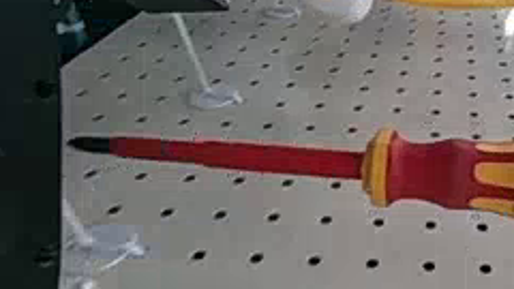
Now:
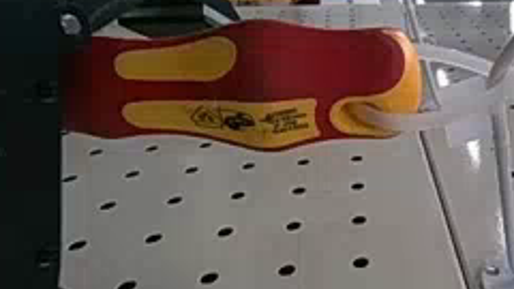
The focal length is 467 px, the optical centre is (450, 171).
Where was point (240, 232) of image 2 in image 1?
[443, 227]
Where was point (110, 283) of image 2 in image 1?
[359, 258]
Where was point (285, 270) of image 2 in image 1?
[484, 269]
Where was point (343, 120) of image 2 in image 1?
out of view
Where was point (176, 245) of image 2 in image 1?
[397, 231]
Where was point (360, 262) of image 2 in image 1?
out of view
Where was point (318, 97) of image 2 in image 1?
out of view
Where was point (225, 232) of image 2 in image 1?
[429, 223]
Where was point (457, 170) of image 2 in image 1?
out of view
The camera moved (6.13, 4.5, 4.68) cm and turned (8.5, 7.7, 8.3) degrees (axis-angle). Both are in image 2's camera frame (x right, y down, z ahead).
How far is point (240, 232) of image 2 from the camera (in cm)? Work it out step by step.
Match in image 1: (443, 227)
Lens distortion: small
With the camera's turn undone = (443, 227) rotated by (-8.5, -7.7, -8.3) degrees = (392, 305)
Disparity in x = 392 - 240 = 152 px
Pixels from centre = 392 - 450 = -58 px
Depth = (focal length * move right - pixels from centre * move ahead) / disparity = (467 * 6.13 - (-58) * 4.68) / 152 = (2862.71 - (-271.44)) / 152 = 3134.15 / 152 = 20.6 cm
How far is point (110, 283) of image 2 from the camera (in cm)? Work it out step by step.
Match in image 1: (359, 258)
Lens distortion: small
With the camera's turn undone = (359, 258) rotated by (-8.5, -7.7, -8.3) degrees = (306, 355)
Disparity in x = 306 - 110 = 196 px
Pixels from centre = 306 - 450 = -144 px
Depth = (focal length * move right - pixels from centre * move ahead) / disparity = (467 * 6.13 - (-144) * 4.68) / 196 = (2862.71 - (-673.92)) / 196 = 3536.63 / 196 = 18.0 cm
